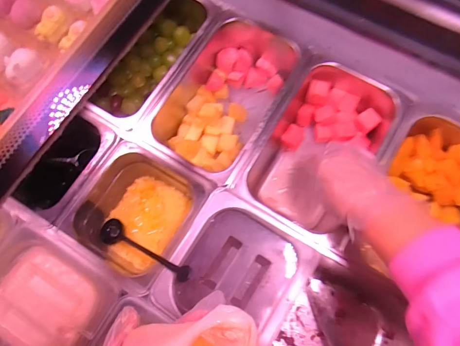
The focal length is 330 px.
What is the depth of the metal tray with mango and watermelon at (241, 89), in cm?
53.6
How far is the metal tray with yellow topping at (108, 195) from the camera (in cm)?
49.8
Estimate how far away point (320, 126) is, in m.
0.46
